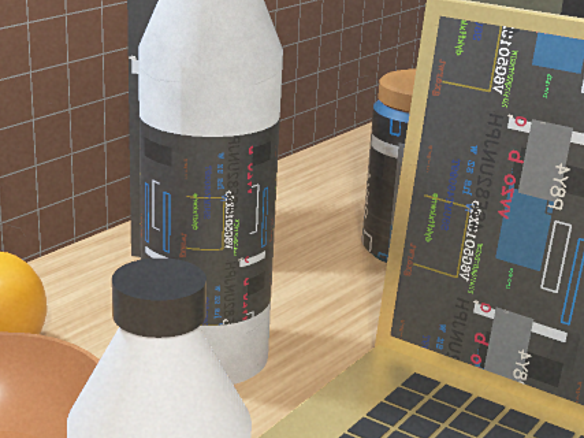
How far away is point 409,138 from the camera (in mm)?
594

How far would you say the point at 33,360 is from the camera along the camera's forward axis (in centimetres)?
54.9

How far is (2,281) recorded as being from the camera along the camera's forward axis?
0.584 meters

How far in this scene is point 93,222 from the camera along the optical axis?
1087mm

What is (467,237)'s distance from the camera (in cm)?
58.7

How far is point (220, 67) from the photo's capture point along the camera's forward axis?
20.80 inches

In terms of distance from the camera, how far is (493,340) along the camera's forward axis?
591 mm

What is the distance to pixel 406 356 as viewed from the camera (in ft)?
2.043

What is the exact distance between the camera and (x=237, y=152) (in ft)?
1.802

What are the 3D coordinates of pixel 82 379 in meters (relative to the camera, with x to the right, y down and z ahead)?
(-0.107, 0.082, 0.537)
